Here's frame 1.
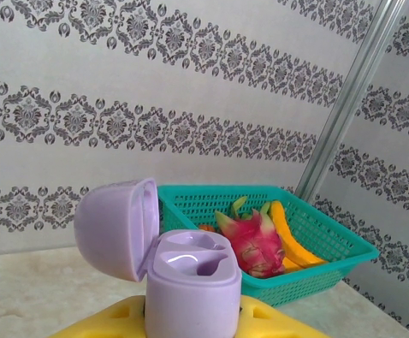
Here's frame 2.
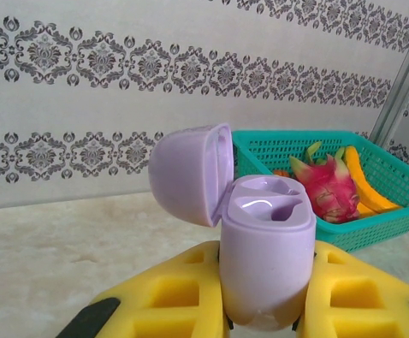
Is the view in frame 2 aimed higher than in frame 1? no
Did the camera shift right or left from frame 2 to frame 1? right
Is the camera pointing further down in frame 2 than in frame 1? yes
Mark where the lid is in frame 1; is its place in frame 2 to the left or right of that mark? right
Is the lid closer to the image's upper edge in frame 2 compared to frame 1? yes
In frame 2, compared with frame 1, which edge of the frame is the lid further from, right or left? left
